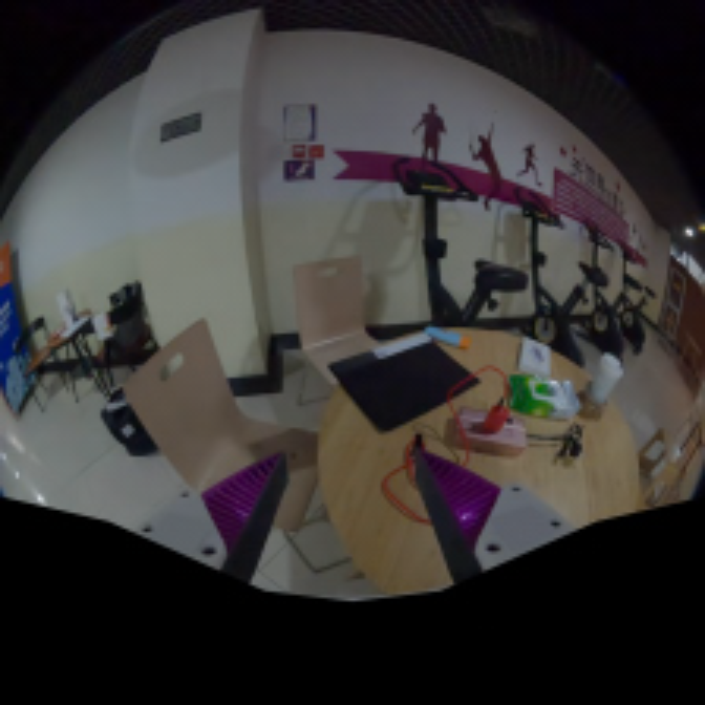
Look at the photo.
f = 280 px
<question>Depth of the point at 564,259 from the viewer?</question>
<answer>232 centimeters</answer>
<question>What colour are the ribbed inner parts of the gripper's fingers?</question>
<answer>The ribbed parts of the gripper's fingers are purple.</answer>
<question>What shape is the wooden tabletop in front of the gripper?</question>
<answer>The wooden tabletop is round.</answer>
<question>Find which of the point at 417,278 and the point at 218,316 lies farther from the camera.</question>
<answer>The point at 417,278</answer>
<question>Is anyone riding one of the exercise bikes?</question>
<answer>No, nobody is.</answer>
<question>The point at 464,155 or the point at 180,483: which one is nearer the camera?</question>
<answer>The point at 180,483</answer>
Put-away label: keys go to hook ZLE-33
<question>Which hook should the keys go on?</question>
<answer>The keys should go on hook ZLE-33.</answer>
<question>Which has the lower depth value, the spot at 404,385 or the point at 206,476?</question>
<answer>The spot at 404,385</answer>
